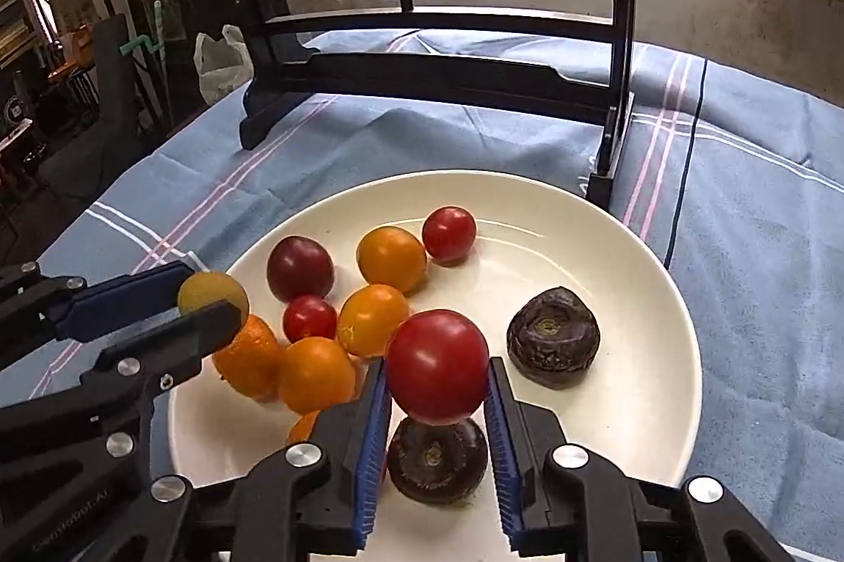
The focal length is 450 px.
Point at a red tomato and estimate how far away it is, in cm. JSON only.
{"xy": [437, 358], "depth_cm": 10.7}
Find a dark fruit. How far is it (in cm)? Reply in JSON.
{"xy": [551, 338], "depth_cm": 19.7}
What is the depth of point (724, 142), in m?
0.325
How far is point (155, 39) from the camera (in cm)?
131.8
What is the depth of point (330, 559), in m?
0.156
